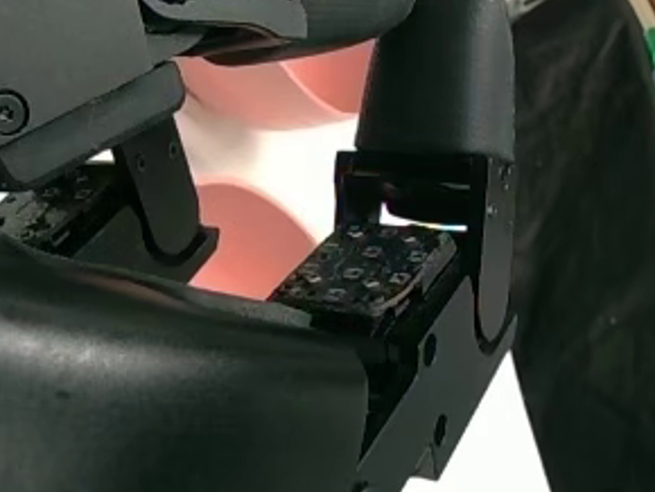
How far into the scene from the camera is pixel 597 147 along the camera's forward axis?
3.343 ft

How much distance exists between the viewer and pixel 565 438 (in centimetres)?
94.7

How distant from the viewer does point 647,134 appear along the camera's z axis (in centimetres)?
98.6

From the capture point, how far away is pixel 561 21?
110.7 centimetres

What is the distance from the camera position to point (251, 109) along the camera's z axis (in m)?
0.376

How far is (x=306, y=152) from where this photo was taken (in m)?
0.449

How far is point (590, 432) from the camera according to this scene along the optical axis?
932mm

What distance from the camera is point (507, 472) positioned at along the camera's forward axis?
0.526 m

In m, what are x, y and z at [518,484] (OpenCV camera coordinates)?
(0.112, 0.139, 0.532)

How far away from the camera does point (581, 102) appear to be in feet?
3.446
